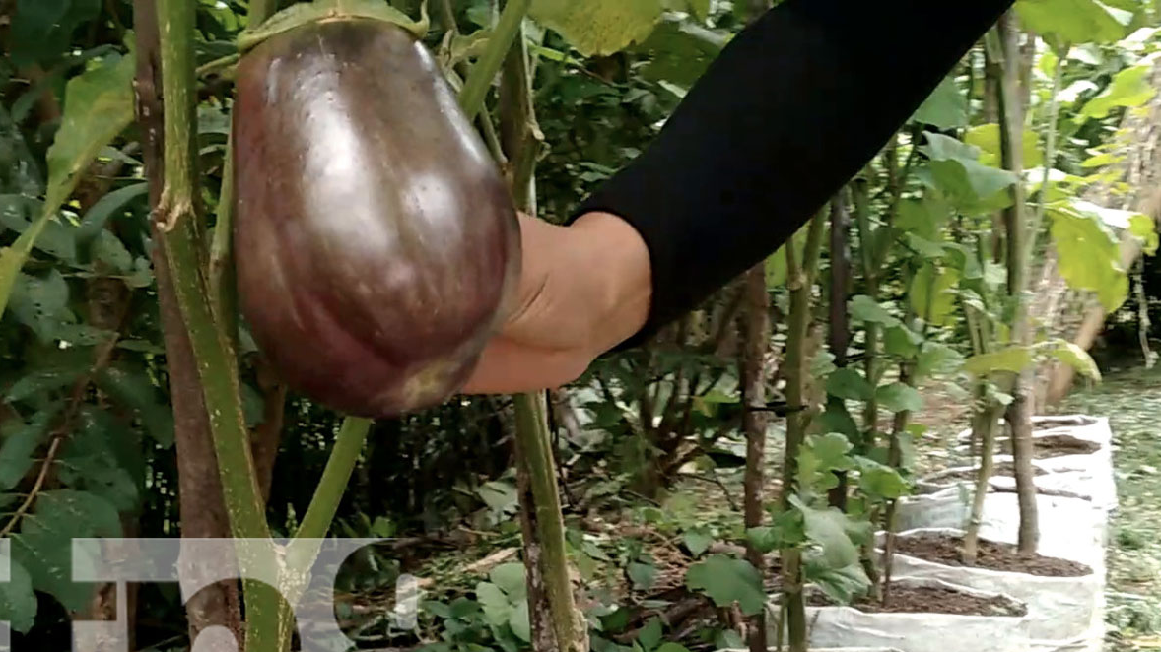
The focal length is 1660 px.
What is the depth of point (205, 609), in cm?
93.9
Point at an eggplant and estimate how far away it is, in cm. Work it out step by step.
Location: (366, 219)
Edges: (324, 21), (407, 411)
Size in pixels = sqrt((407 - 324)^2 + (411 - 21)^2) = 399 px
True size: about 16.0 cm
Depth = focal length * true size / size in pixels = 1660 * 16.0 / 399 = 66.6 cm
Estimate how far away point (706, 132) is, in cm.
81.2
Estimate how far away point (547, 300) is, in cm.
77.3
